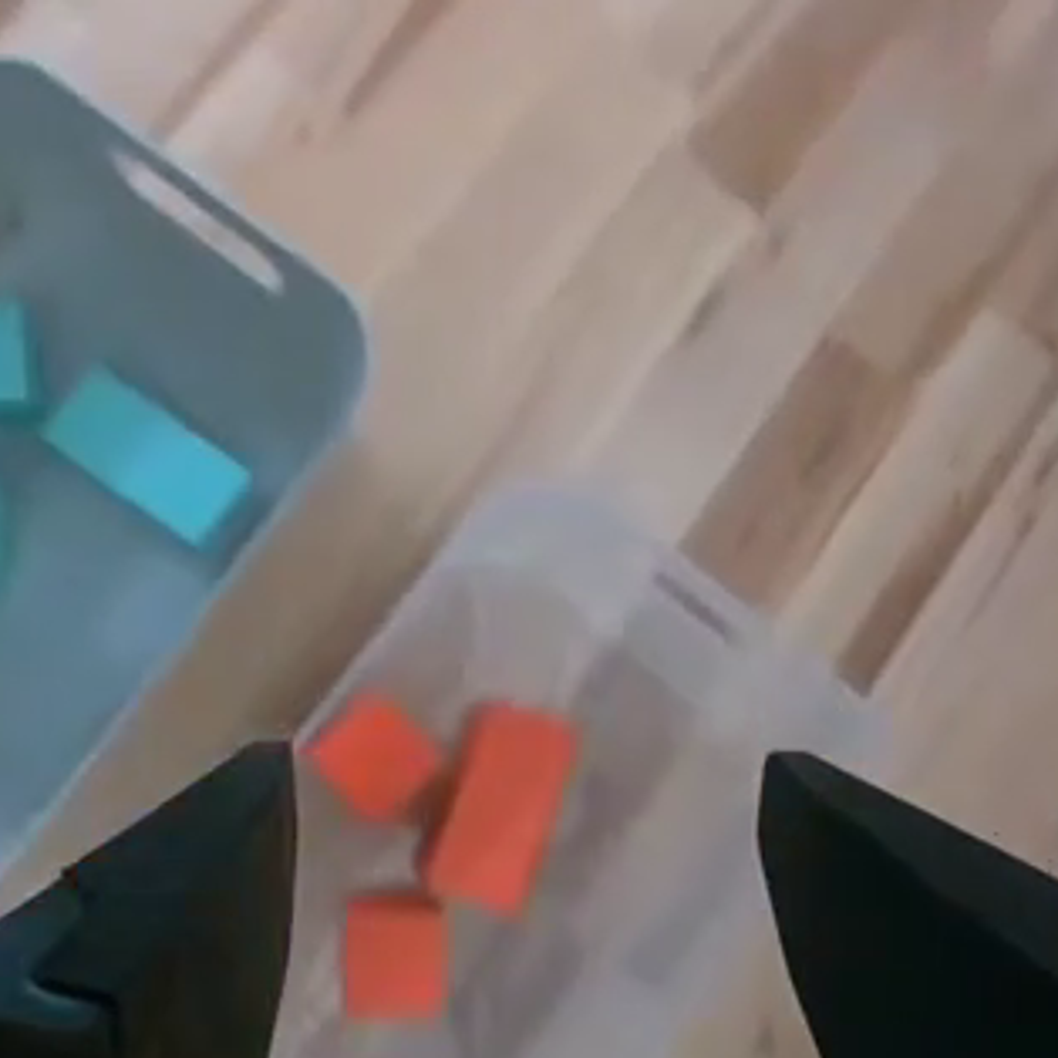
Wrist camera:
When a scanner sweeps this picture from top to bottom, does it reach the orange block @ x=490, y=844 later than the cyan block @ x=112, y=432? yes
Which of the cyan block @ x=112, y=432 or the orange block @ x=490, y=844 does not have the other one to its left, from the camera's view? the cyan block
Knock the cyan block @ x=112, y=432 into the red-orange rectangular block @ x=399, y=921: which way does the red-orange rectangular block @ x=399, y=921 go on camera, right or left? right
